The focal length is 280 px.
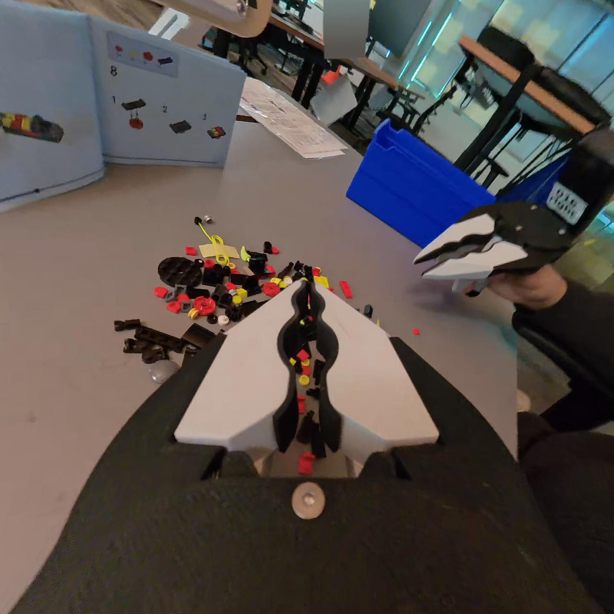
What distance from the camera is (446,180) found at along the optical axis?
58.1cm

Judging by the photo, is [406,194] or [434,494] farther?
[406,194]

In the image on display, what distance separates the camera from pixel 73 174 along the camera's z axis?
228 millimetres

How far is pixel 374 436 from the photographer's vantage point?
0.211 feet

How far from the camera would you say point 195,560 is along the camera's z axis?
0.141 ft

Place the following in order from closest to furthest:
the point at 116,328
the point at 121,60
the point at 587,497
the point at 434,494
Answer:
1. the point at 434,494
2. the point at 116,328
3. the point at 587,497
4. the point at 121,60

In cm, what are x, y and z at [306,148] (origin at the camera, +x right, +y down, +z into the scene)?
(0.1, -30.4, 54.0)

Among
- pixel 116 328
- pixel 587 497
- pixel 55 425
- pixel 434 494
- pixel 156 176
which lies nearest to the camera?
pixel 434 494

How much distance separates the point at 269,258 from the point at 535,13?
766.3cm

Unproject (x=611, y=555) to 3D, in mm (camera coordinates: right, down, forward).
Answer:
(189, 154, 164)

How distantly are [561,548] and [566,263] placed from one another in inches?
176.79

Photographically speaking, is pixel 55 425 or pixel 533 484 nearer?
pixel 55 425

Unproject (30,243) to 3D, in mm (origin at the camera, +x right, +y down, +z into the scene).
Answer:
(-181, -41, 188)

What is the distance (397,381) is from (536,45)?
7707mm

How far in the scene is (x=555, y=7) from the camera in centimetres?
452.6

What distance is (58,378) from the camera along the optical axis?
14.9cm

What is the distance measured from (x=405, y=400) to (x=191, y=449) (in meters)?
0.053

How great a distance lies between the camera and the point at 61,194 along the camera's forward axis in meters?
0.224

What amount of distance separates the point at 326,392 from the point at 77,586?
5.6cm

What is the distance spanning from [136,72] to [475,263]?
1.134ft

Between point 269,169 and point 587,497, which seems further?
point 269,169

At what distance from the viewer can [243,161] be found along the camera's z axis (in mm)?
396

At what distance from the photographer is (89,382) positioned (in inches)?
6.06
